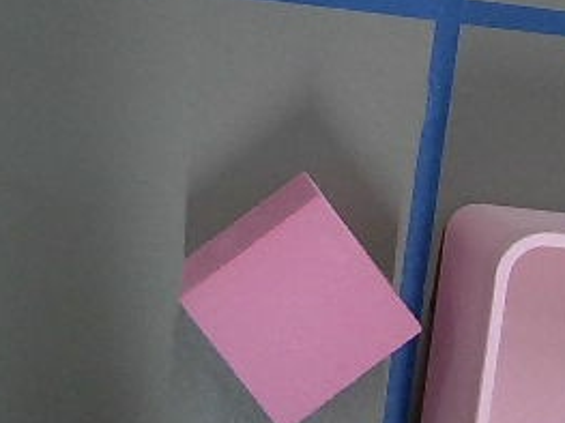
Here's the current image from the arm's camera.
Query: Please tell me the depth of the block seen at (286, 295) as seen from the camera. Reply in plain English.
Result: It's about 33.8 cm away.
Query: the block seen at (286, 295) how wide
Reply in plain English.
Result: Something like 6.0 cm.
